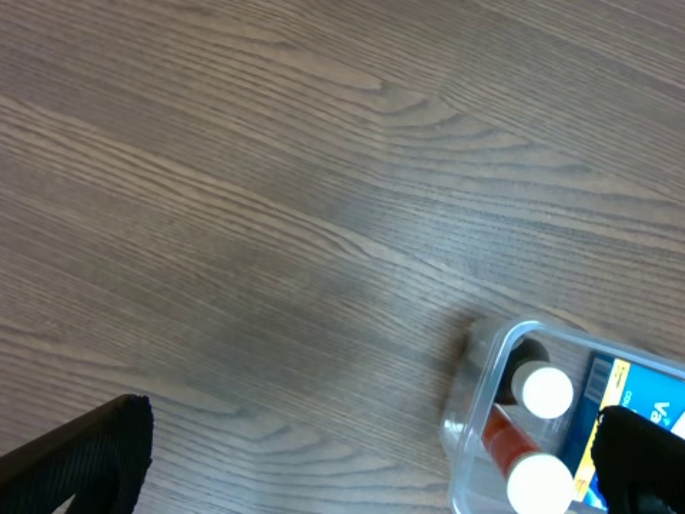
In this photo, does the spot at pixel <654, 247> lie less than 50 cm from the point the shot was taken from? Return JSON. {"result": true}
Need depth of the spot at pixel <592, 426> from the camera. (in cm) Return JSON. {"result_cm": 33.3}
How far are the spot at pixel <592, 426> and the spot at pixel <89, 60> from each other, in cm? Return JSON. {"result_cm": 47.6}
In this photo, does the spot at pixel <535, 136> lie less than 90 cm from the point the shot was taken from? Return JSON. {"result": true}
How much distance separates the camera from the spot at pixel <622, 166>, in cm? Return JSON. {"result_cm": 36.9}
The spot at pixel <445, 119> is how far from the camera, in cm? Return JSON. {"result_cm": 37.0}
